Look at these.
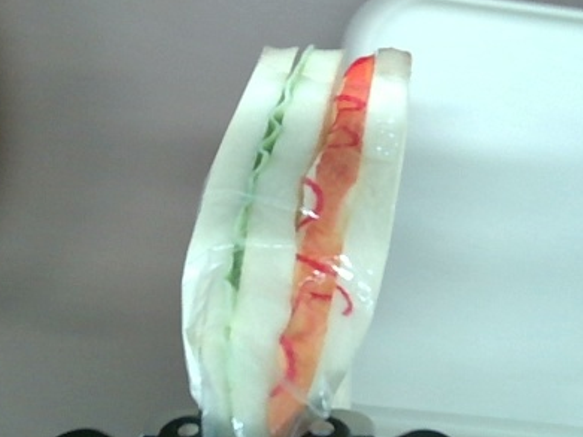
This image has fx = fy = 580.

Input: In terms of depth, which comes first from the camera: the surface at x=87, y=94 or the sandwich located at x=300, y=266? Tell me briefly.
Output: the sandwich located at x=300, y=266
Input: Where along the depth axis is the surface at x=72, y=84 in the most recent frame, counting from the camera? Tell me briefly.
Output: Estimated at 31.4 centimeters.
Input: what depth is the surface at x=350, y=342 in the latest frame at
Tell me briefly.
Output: About 13.2 centimeters from the camera.
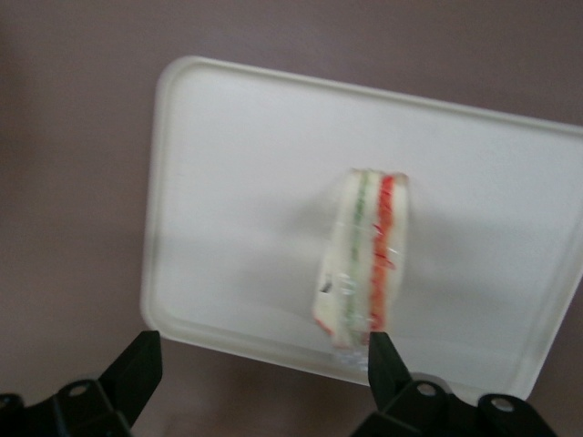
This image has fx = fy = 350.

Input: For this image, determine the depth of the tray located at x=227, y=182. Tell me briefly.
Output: Roughly 31.8 centimeters.
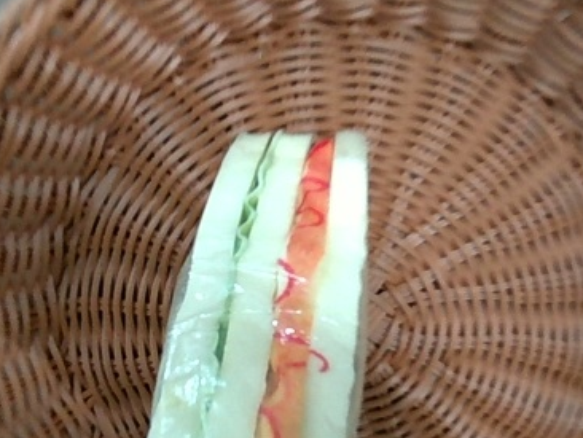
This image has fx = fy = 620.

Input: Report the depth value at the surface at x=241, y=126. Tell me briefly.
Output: 23.7 centimeters from the camera.
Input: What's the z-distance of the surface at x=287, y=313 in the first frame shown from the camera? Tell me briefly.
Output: Roughly 12.7 centimeters.
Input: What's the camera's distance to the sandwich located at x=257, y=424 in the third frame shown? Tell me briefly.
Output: Looks like 14.6 centimeters.
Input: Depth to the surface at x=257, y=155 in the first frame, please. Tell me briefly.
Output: I'd say 15.0 centimeters.
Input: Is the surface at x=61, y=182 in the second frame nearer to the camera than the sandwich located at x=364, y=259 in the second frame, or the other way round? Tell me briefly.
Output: The sandwich located at x=364, y=259 in the second frame sits closer.
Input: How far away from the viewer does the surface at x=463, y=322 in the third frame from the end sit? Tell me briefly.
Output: 34.4 centimeters, roughly.
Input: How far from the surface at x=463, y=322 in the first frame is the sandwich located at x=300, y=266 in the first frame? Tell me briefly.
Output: Somewhere around 24.0 centimeters.
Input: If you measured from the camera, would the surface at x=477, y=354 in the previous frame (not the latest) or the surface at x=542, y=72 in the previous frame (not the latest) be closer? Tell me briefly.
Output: That's the surface at x=542, y=72 in the previous frame (not the latest).
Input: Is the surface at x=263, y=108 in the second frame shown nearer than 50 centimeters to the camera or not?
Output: yep
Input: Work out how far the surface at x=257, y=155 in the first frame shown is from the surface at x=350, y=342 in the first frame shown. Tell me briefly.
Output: About 5.2 centimeters apart.
